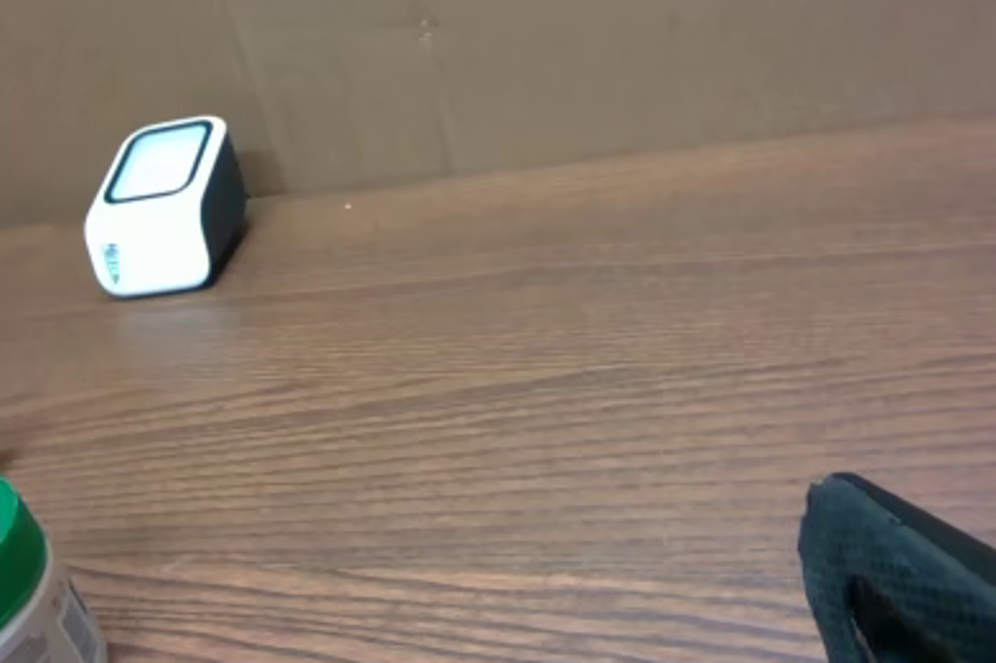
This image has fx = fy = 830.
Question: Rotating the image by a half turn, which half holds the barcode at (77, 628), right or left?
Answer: Right

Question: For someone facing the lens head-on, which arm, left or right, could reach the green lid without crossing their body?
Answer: Right

